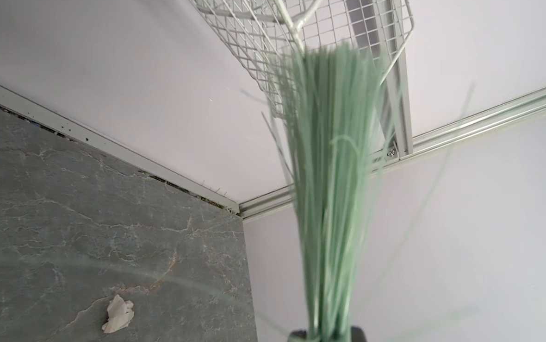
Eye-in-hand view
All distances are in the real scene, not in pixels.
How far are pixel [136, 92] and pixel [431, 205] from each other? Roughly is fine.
About 555 mm

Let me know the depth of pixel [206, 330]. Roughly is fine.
About 495 mm

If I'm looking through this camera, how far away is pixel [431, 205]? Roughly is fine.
About 611 mm

